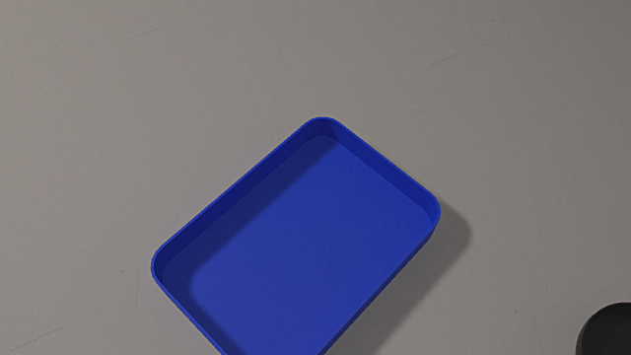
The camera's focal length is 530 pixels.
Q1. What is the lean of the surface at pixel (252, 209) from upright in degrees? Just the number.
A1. 90

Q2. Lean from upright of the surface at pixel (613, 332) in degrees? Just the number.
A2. 90

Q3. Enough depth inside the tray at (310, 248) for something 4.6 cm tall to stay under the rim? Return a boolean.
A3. false

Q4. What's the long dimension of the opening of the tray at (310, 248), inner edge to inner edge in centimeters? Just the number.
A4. 18.2

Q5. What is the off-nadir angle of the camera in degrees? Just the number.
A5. 29

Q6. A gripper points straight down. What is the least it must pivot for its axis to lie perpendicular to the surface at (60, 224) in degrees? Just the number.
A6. 0

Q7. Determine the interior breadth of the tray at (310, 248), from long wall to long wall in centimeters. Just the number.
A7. 12.8

